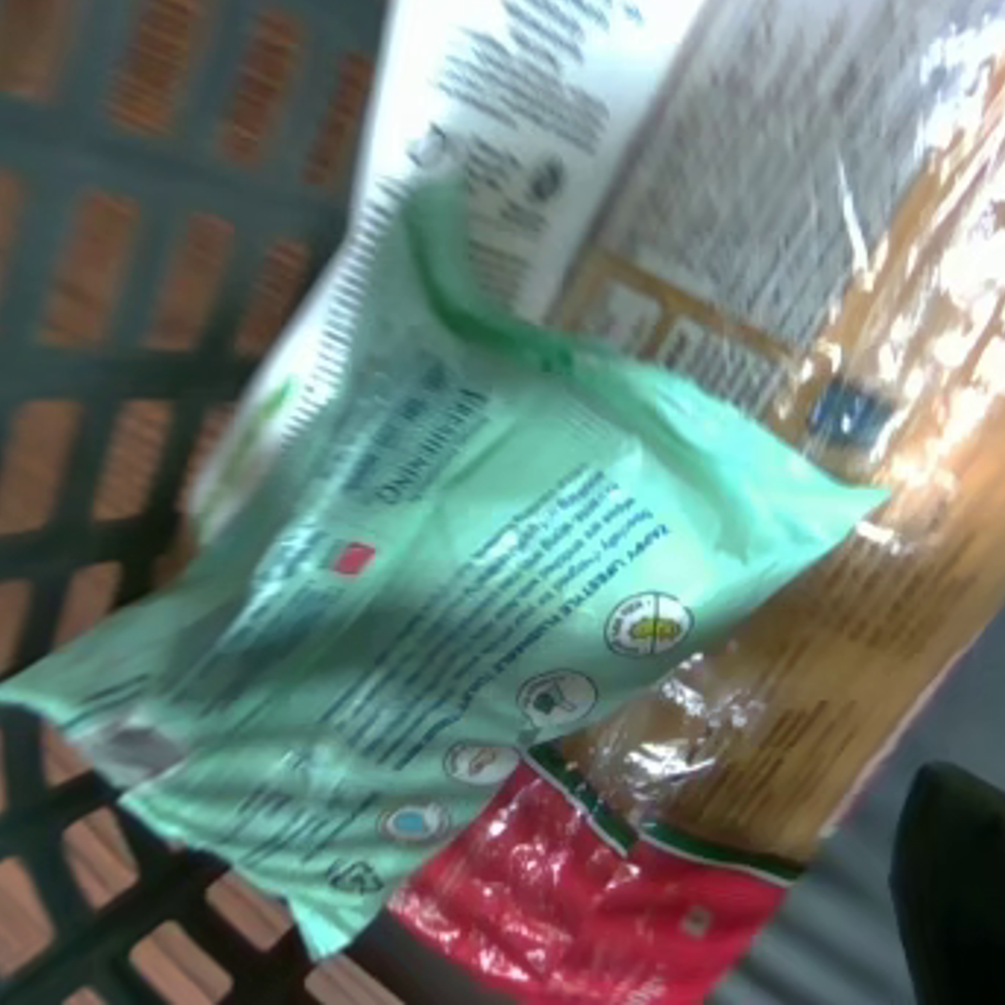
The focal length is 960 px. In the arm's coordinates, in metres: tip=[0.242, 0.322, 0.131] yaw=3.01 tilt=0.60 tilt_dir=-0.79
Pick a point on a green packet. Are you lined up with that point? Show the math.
Green packet: at (528, 520)
Going straight down, the gripper lands at: (551, 666)
Offset right in the picture ≈ -0.001 m
Offset up in the picture ≈ 0.024 m
Picture right, in the arm's axes = (cos(yaw), sin(yaw)) = (cos(3.01), sin(3.01)) = (-0.991, 0.131)
Picture up, in the arm's axes = (-sin(yaw), cos(yaw)) = (-0.131, -0.991)
Move = offset right * picture right + offset up * picture up = -0.001 * (-0.991, 0.131) + 0.024 * (-0.131, -0.991) = (-0.002, -0.024) m
New position = tip + move = (0.242, 0.322) + (-0.002, -0.024) = (0.240, 0.298) m
Length of the move = sqrt((-0.002)^2 + (-0.024)^2) = 0.024 m
Lined up (within 0.02 m)? 0.024 >= 0.02, so no
